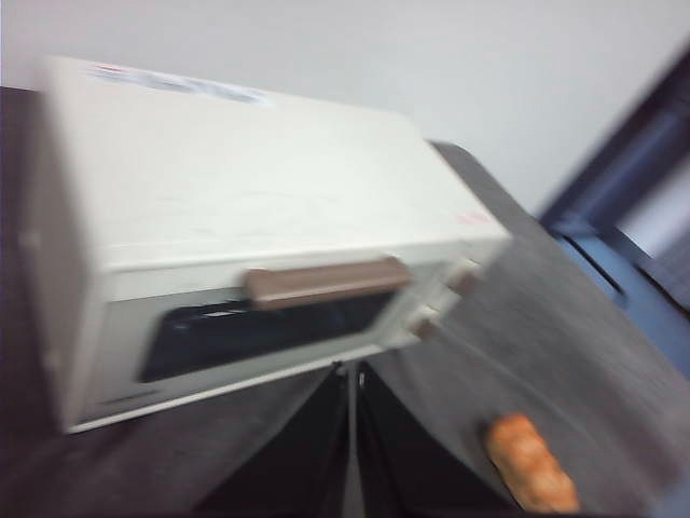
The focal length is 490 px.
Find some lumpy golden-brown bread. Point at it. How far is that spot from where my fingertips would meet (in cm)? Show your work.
Where the fingertips would meet: pixel (357, 377), depth ≈ 12.3 cm
Lumpy golden-brown bread: pixel (535, 479), depth ≈ 48.9 cm
Forward = object depth - fingertip depth = 48.9 - 12.3 = 36.6 cm
Right of the fingertips ≈ 18.0 cm
Down from the fingertips ≈ 18.9 cm
Total distance = sqrt(forward^2 + right^2 + down^2) = sqrt(36.6^2 + 18.0^2 + 18.9^2) = 45.0 cm
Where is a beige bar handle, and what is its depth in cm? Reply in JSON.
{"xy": [272, 288], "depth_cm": 29.9}
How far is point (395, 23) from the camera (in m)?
0.827
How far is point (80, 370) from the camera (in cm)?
30.3
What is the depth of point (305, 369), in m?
0.496
